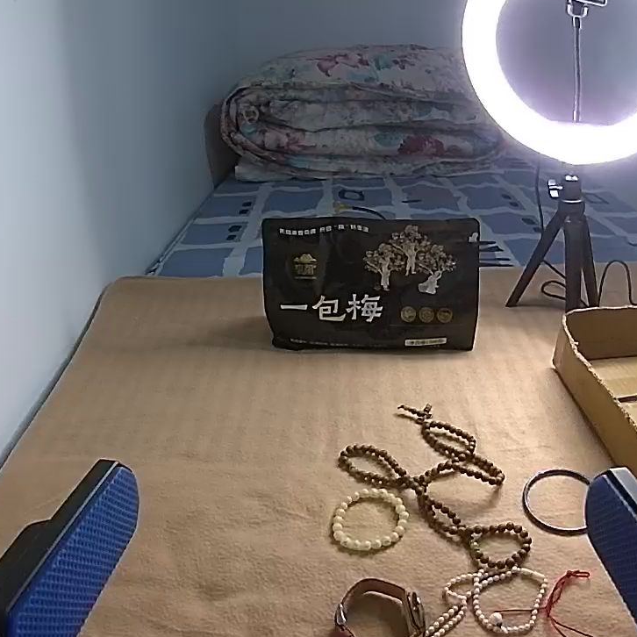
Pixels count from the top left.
need width of the black snack packet
14.3 cm.
Compute the real length of the black snack packet.
23.5 cm.
Who is nearer to the camera, the brown-strap watch or the black snack packet?
The brown-strap watch.
